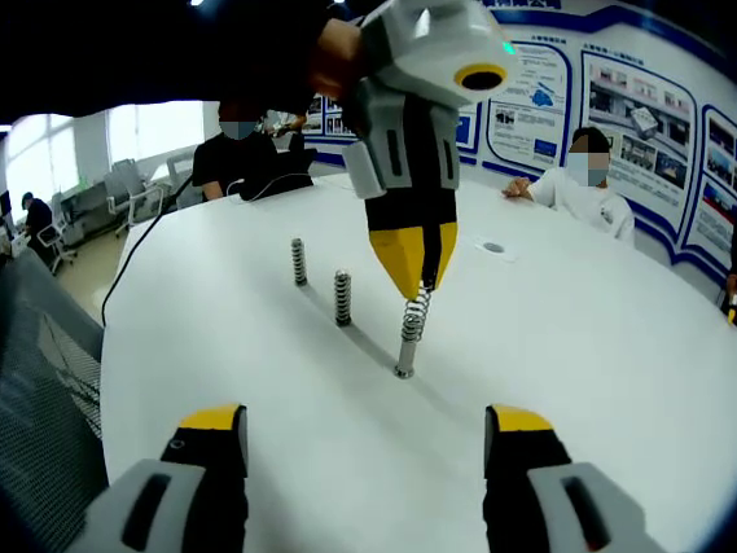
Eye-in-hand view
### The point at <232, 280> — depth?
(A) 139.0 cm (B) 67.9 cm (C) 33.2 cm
C

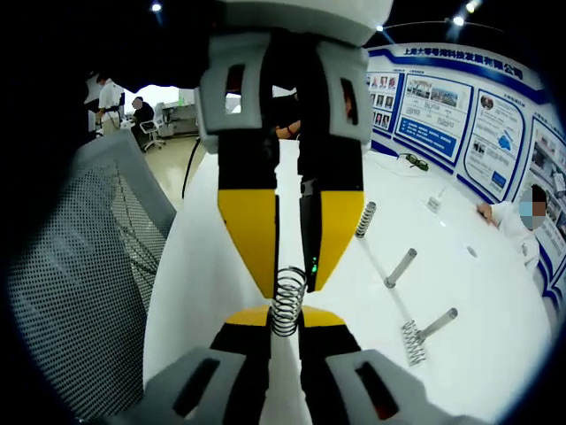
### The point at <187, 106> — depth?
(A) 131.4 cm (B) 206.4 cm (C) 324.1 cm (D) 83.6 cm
C

